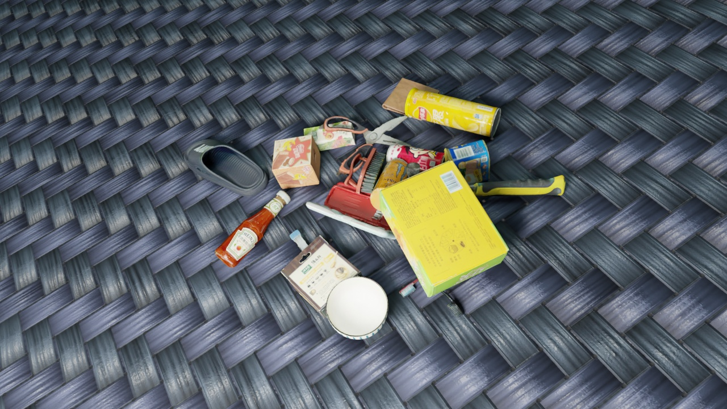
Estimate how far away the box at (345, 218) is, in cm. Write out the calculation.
Endpoints: (306, 203), (395, 237)
Actual span: about 20.5 cm
Span in the image = sqrt((395 - 306)^2 + (237 - 203)^2) = 95 px
Focal length: about 520 px
Depth = focal length * actual span / span in the image = 520 * 20.5 / 95 = 112.2 cm
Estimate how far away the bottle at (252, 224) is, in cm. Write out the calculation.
Endpoints: (287, 194), (222, 262)
Actual span: about 21.1 cm
Span in the image = sqrt((287 - 222)^2 + (262 - 194)^2) = 94 px
Depth = focal length * actual span / span in the image = 520 * 21.1 / 94 = 116.7 cm
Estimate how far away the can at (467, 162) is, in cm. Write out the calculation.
Endpoints: (444, 159), (487, 148)
Actual span: about 9.5 cm
Span in the image = sqrt((487 - 444)^2 + (159 - 148)^2) = 44 px
Depth = focal length * actual span / span in the image = 520 * 9.5 / 44 = 112.3 cm
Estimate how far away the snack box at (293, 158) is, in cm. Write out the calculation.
Endpoints: (296, 136), (296, 187)
Actual span: about 12.0 cm
Span in the image = 187 - 136 = 51 px
Depth = focal length * actual span / span in the image = 520 * 12.0 / 51 = 122.4 cm
